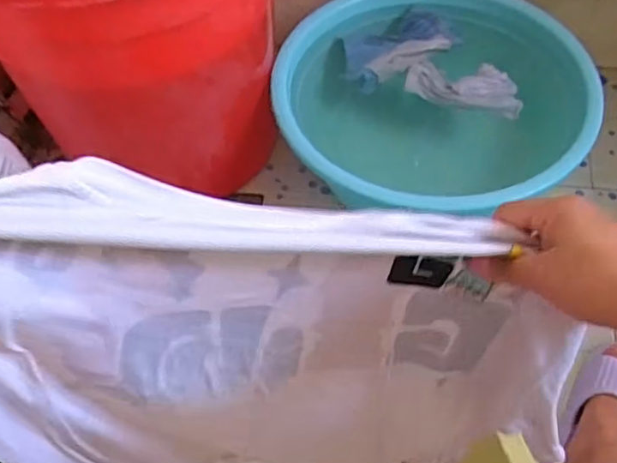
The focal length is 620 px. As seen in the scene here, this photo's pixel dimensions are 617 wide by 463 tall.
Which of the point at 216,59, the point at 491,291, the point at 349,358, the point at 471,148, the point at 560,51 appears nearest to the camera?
the point at 491,291

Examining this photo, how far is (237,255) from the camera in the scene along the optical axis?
364 mm

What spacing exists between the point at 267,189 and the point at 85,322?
27.47 inches

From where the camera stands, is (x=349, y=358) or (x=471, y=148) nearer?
(x=349, y=358)

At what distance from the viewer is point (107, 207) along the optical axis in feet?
1.10

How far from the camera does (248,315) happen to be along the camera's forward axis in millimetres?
393

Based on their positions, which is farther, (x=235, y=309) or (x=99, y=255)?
(x=235, y=309)

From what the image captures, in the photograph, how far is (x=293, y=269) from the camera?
373 mm

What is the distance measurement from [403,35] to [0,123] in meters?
0.66

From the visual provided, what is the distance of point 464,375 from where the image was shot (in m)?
0.46

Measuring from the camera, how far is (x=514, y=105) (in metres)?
0.88

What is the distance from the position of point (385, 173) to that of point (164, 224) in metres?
1.07

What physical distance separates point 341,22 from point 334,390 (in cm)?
68.4

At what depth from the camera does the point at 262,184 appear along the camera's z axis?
3.432ft

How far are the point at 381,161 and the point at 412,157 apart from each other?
0.269ft

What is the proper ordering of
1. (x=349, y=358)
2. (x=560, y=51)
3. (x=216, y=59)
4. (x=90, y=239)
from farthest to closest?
(x=560, y=51) > (x=216, y=59) > (x=349, y=358) > (x=90, y=239)

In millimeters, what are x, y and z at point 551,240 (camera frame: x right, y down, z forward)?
(131, 5, 328)

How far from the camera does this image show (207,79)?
2.631 ft

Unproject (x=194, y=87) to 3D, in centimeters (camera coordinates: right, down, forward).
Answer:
(-14.3, -18.1, 80.0)

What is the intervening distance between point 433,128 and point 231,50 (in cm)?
49.3

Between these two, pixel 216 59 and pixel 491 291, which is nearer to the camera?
pixel 491 291

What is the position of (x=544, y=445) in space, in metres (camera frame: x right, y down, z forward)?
(0.164, 0.149, 0.423)

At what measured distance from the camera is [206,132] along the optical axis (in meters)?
0.89
